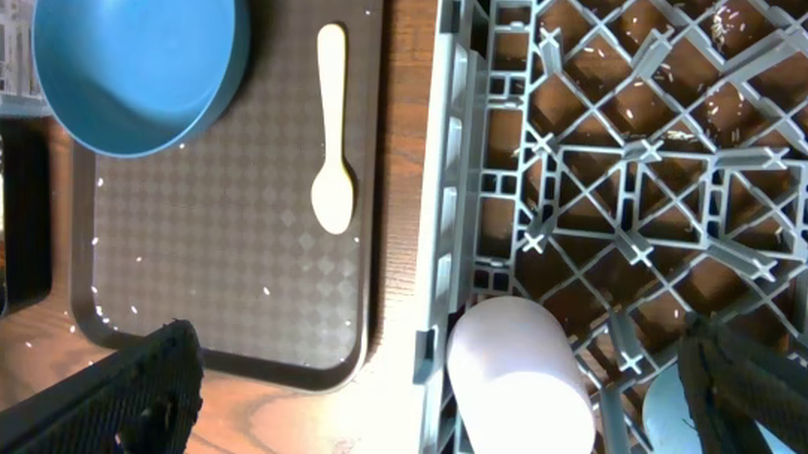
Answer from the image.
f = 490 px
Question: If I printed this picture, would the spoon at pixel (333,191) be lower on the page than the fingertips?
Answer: No.

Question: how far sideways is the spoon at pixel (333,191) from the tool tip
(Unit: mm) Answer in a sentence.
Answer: The sideways correction needed to align the end effector with the spoon at pixel (333,191) is 76 mm left.

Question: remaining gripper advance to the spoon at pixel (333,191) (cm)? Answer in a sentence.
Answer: Along the tool axis, the spoon at pixel (333,191) sits beyond the tool tip by 26.5 cm.

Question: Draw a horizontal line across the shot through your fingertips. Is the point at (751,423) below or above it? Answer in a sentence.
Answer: The point at (751,423) appears below the fingertips in the shot.

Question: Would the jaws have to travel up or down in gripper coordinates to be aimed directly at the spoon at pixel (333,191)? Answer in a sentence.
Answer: In the tool frame, the vertical direction toward the spoon at pixel (333,191) is down.

